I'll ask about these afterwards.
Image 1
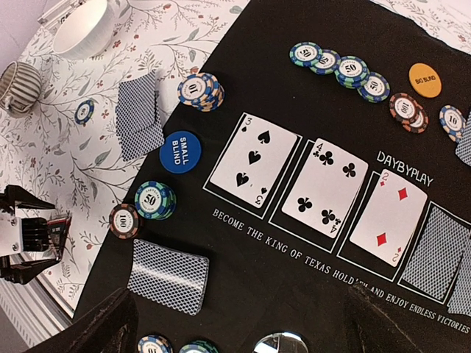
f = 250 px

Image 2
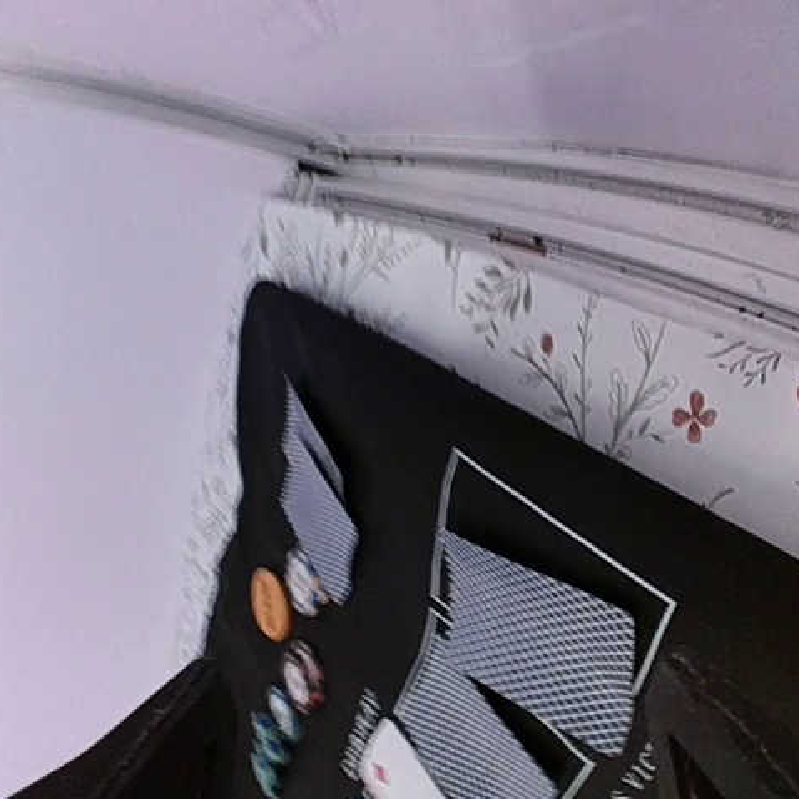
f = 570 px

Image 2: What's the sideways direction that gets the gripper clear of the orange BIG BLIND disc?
right
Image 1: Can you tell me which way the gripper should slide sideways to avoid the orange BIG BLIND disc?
left
